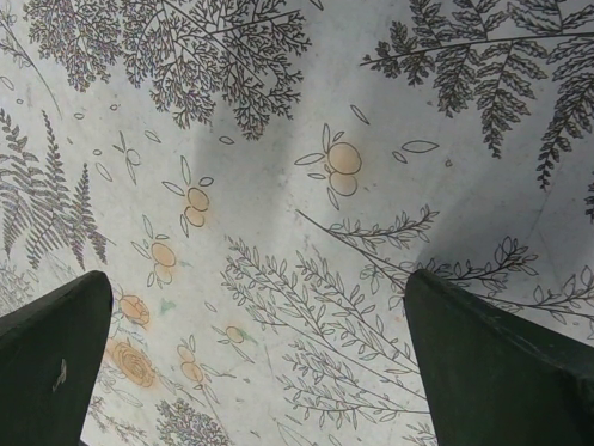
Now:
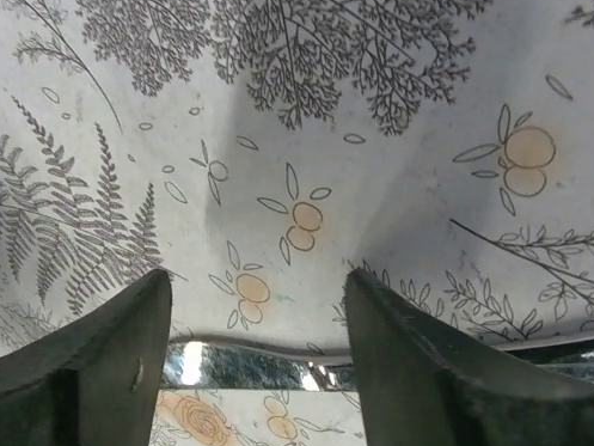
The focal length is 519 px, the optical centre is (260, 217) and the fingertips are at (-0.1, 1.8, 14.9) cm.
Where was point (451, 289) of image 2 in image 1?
[300, 265]
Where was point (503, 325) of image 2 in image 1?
[338, 296]
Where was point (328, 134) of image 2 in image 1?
[208, 135]
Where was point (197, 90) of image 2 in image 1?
[115, 90]
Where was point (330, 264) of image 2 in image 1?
[216, 239]
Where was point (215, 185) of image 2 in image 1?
[132, 169]
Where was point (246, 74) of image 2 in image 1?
[149, 82]
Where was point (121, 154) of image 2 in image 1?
[62, 137]
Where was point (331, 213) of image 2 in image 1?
[214, 198]
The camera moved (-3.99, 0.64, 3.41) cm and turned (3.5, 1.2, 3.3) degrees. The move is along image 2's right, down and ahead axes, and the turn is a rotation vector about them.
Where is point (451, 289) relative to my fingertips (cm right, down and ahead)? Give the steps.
In image 1: (300, 265)
Lens distortion: small
With the camera's turn undone = (300, 265) rotated by (-3.5, -1.2, -3.3) degrees = (293, 295)
Parallax in x = 293 - 451 = -158 px
Pixels from centre = 293 - 260 = 33 px
Depth = (focal length * move right - pixels from centre * move ahead) / parallax = (519 * (-3.99) - 33 * 3.41) / (-158) = (-2070.81 - 112.53) / (-158) = -2183.34 / (-158) = 13.8 cm
Right of the camera = (x - centre x) * depth / focal length = (451 - 260) * 13.8 / 519 = 5.1 cm
Down from the camera = (y - centre y) * depth / focal length = (289 - 217) * 13.8 / 519 = 1.9 cm
From the fingertips = (right, down, depth) - fingertips = (5.1, 1.9, 13.8) - (-0.1, 1.8, 14.9) = (5.2, 0.1, -1.1) cm
If I closed now, would that point be between the fingertips? no
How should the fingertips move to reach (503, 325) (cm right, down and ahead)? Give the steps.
In image 1: (338, 296)
Lens distortion: small
With the camera's turn undone = (338, 296) rotated by (-3.5, -1.2, -3.3) degrees = (333, 324)
Parallax in x = 333 - 503 = -170 px
Pixels from centre = 333 - 260 = 73 px
Depth = (focal length * move right - pixels from centre * move ahead) / parallax = (519 * (-3.99) - 73 * 3.41) / (-170) = (-2070.81 - 248.93) / (-170) = -2319.74 / (-170) = 13.6 cm
Right of the camera = (x - centre x) * depth / focal length = (503 - 260) * 13.6 / 519 = 6.4 cm
Down from the camera = (y - centre y) * depth / focal length = (325 - 217) * 13.6 / 519 = 2.8 cm
From the fingertips = (right, down, depth) - fingertips = (6.4, 2.8, 13.6) - (-0.1, 1.8, 14.9) = (6.5, 1.0, -1.3) cm
If I closed now, would that point be between the fingertips? no
